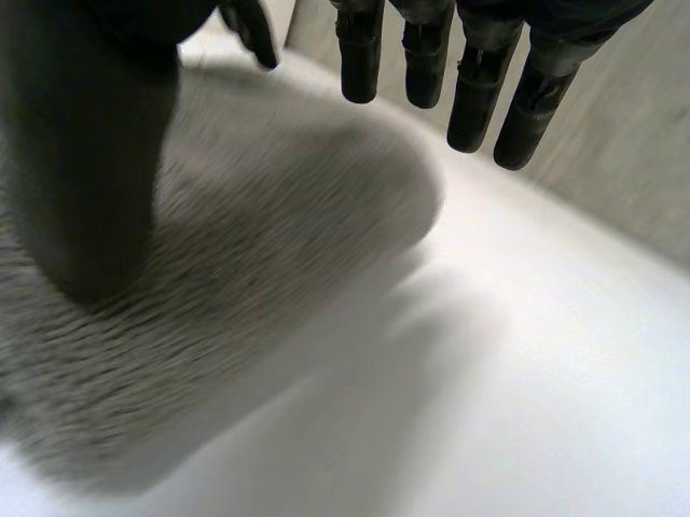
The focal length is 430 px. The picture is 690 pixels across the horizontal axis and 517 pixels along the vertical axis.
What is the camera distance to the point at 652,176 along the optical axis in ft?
1.666

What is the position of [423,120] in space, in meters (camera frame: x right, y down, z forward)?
(0.133, -0.220, 0.691)

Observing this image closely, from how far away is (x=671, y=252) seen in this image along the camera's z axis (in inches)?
20.01

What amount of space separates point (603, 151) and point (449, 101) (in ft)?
0.762

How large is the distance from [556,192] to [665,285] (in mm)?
199

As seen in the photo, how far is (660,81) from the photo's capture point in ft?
1.599

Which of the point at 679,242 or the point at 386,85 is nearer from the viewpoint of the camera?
the point at 679,242

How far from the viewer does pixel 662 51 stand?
0.481 metres

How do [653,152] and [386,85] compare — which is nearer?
[653,152]

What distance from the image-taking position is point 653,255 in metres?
0.517

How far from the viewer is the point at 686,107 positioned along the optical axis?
47.6cm

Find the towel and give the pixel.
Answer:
[248, 248]

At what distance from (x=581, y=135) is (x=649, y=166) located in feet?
0.287

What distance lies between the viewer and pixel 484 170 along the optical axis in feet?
1.847

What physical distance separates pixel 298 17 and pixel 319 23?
0.195ft

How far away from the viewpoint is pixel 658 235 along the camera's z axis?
1.687 ft

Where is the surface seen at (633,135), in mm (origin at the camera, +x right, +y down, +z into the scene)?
(357, -146, 514)

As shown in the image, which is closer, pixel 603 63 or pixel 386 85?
pixel 603 63
